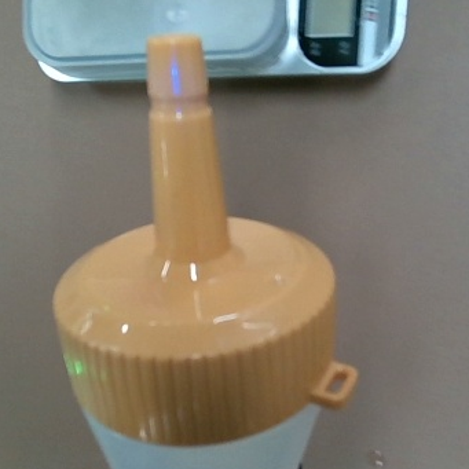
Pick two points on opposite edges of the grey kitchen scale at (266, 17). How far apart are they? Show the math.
Real span ≈ 20.1 cm
Edges: (24, 22), (405, 22)
Apparent span = 405 − 24 = 381 px
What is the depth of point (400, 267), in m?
0.282
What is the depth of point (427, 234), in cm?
27.7
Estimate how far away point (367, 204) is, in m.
0.283
